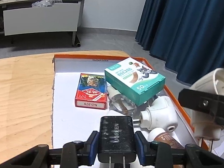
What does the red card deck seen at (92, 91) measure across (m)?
That'd be about 0.056m.
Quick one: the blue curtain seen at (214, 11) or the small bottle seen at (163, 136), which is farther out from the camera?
I'd go with the blue curtain.
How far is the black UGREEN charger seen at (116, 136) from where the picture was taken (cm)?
Close to 13.8cm.
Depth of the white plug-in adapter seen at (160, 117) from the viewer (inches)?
Around 10.3in.
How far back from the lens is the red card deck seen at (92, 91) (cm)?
Close to 30.9cm.
